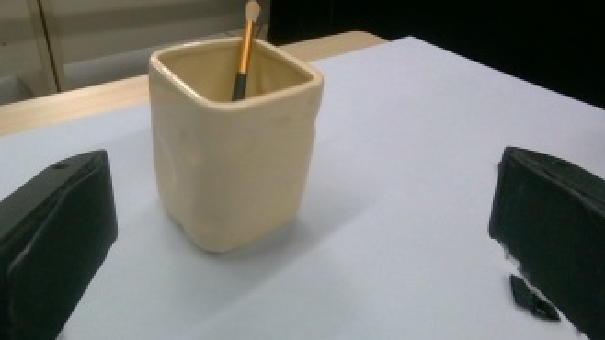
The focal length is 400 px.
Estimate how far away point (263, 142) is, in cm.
20.6
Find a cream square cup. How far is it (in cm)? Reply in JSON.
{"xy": [234, 146], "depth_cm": 19.9}
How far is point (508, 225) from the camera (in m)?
0.084
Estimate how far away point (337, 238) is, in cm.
27.1
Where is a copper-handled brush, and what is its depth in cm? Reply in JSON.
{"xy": [252, 8], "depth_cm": 26.1}
